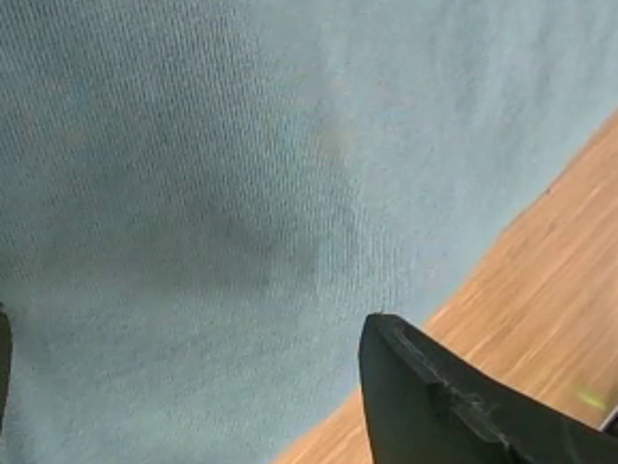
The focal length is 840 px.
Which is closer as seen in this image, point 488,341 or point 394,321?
point 394,321

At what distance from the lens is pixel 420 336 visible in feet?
0.431

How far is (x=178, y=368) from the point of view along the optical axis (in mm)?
187

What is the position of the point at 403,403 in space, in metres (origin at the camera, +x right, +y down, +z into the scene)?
(0.013, 0.024, 0.122)

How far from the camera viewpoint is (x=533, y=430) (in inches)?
3.68

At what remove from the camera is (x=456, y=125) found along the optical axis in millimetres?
246

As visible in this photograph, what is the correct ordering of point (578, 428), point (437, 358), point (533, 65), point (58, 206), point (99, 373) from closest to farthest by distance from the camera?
point (578, 428), point (437, 358), point (58, 206), point (99, 373), point (533, 65)

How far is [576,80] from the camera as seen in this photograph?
30.6 cm

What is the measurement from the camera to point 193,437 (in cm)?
20.3

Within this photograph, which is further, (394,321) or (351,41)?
(351,41)

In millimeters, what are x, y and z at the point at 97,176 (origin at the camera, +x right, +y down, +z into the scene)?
(-38, -10, 149)

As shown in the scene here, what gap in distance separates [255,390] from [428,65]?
0.096 metres

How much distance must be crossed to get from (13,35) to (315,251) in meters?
0.094

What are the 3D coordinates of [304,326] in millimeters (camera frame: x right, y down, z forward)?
(-1, 24, 213)

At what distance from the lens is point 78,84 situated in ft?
0.457

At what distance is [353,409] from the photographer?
311 millimetres

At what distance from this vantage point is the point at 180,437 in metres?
0.199

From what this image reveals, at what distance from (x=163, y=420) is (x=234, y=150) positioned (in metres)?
0.066

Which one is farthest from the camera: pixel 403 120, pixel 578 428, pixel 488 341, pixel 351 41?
pixel 488 341

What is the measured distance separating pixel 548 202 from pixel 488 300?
50 millimetres

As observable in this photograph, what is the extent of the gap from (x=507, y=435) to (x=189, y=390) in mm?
113

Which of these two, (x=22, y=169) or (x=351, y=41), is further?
(x=351, y=41)
